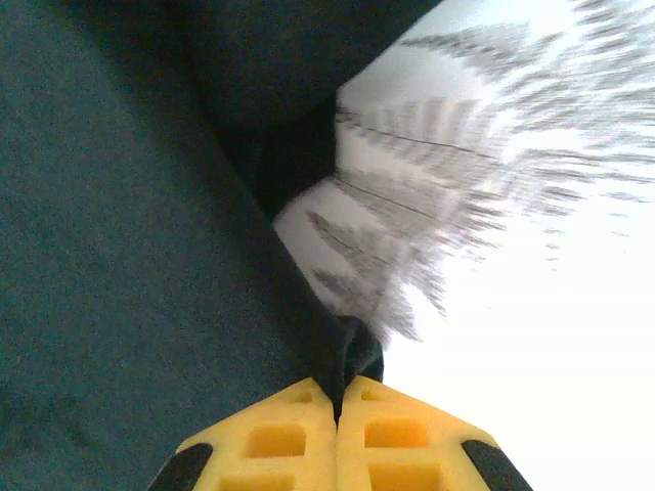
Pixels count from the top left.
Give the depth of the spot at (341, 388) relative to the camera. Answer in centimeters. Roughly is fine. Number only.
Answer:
8
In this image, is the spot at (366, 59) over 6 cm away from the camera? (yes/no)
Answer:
Yes.
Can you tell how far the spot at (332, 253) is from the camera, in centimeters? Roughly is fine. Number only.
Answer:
14
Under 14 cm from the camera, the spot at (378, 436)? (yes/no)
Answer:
Yes.
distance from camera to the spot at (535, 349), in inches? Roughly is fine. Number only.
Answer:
5
